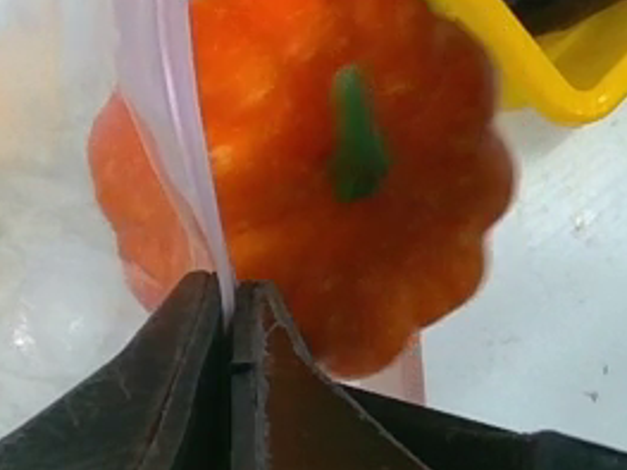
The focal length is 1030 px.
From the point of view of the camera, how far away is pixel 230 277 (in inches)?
6.12

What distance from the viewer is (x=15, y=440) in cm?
8.6

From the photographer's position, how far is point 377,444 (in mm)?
87

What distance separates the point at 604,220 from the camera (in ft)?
1.460

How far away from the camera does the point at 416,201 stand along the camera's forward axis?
0.603 ft

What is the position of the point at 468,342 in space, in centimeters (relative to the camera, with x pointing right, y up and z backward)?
(6.2, -4.2, -42.0)

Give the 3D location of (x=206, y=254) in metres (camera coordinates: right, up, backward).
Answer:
(-0.016, -0.003, -0.156)

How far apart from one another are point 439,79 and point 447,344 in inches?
9.64

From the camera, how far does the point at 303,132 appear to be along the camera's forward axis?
17.1cm

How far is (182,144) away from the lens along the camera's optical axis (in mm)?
155

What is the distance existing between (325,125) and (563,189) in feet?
0.939

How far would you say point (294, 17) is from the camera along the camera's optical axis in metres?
0.176

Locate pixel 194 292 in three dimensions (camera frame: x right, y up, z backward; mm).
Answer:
(-15, -7, -133)

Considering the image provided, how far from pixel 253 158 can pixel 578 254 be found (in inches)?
11.79

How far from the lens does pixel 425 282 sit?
0.185 metres

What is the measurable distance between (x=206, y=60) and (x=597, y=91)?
239mm
